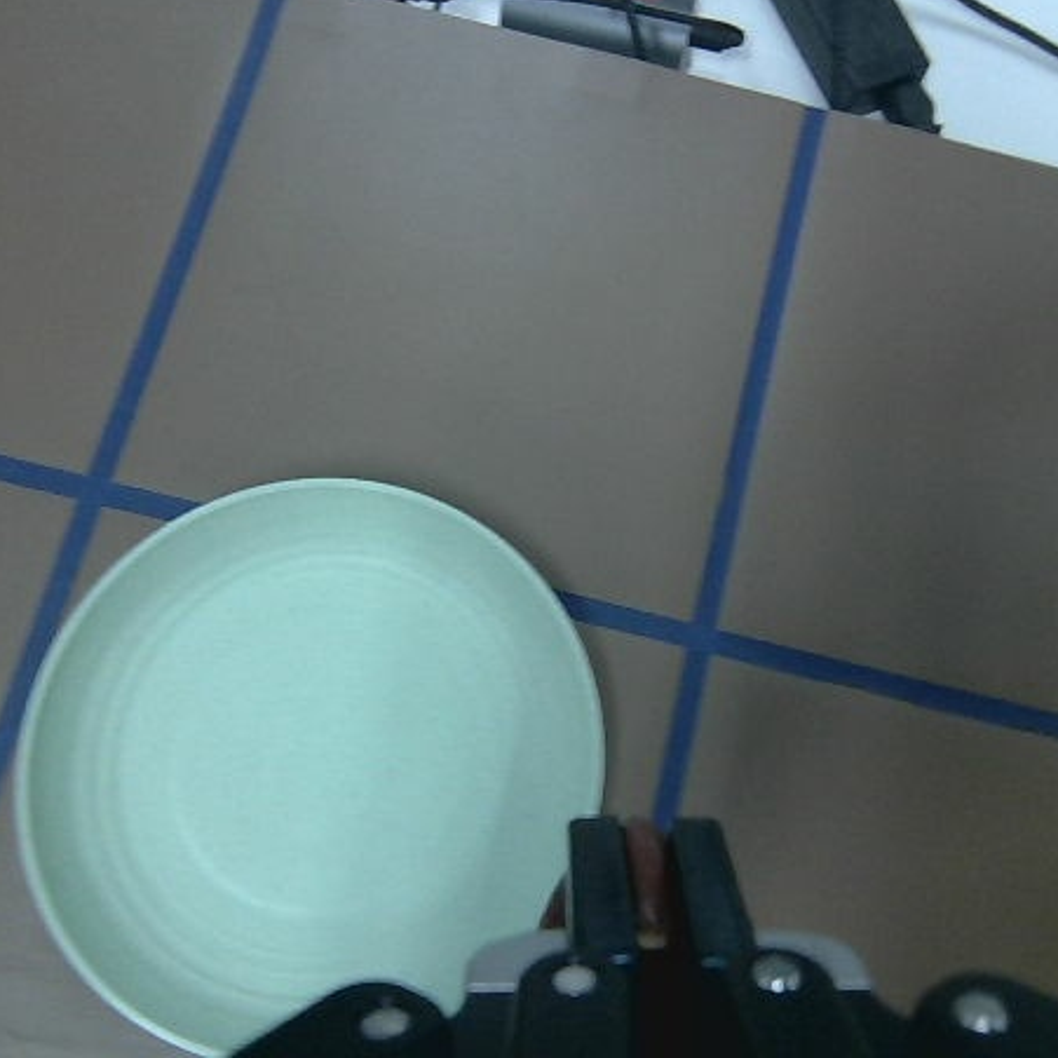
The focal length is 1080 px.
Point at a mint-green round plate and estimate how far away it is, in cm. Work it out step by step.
Position in the image: (313, 730)
Opposite edges: (18, 810), (597, 704)
Apparent span = sqrt((597 - 18)^2 + (810 - 704)^2) = 589 px
Actual span: about 20.0 cm
Distance = focal length * actual span / apparent span = 1080 * 20.0 / 589 = 36.7 cm
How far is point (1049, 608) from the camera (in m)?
0.431
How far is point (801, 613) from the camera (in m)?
0.424
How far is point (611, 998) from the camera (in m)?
0.111
